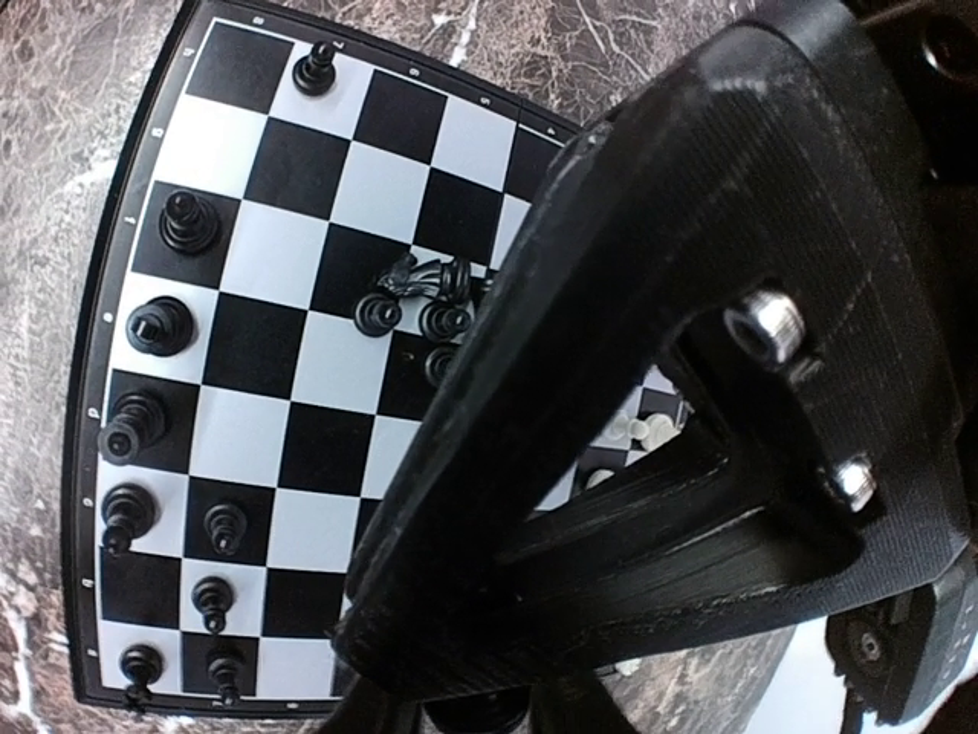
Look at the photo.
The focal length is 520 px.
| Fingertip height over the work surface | 0.119 metres. |
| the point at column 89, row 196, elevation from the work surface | 0.000 metres. |
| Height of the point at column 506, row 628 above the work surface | 0.149 metres. |
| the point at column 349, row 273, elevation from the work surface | 0.017 metres. |
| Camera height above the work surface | 0.197 metres. |
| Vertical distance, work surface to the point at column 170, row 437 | 0.017 metres. |
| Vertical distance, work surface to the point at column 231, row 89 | 0.017 metres. |
